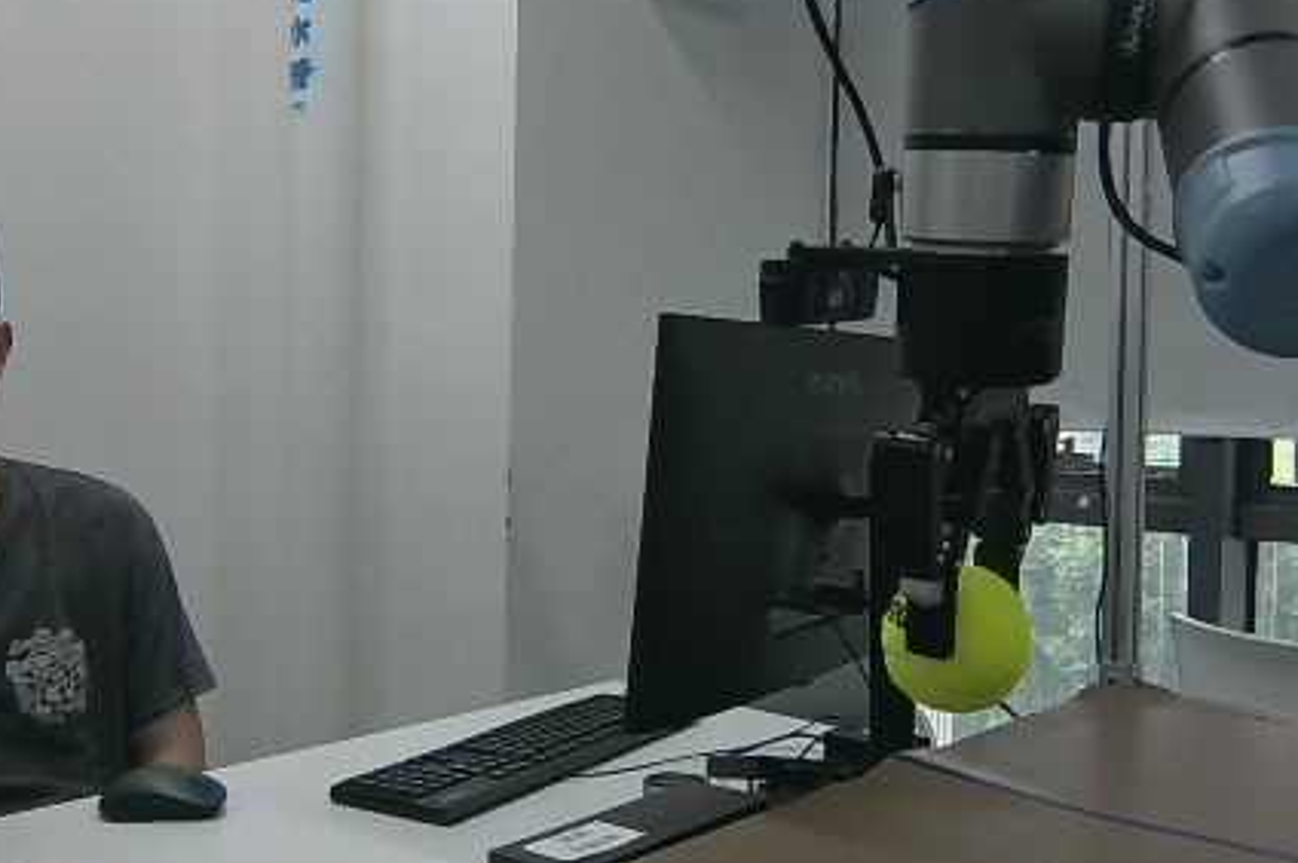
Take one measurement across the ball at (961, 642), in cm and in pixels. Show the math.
Physical size ≈ 6.5 cm
Endpoints: (892, 672), (1028, 614)
Size in the image = √((1028 - 892)² + (672 - 614)²) = 148 px
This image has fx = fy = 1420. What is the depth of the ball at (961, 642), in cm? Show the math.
Distance = focal length · physical size / size in the image = 1420 · 6.5 / 148 = 62.4 cm
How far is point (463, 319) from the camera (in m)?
2.502
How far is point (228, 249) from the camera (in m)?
2.598
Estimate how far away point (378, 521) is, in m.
2.634
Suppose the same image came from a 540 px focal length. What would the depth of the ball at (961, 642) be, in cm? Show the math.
Distance = focal length · physical size / size in the image = 540 · 6.5 / 148 = 23.7 cm
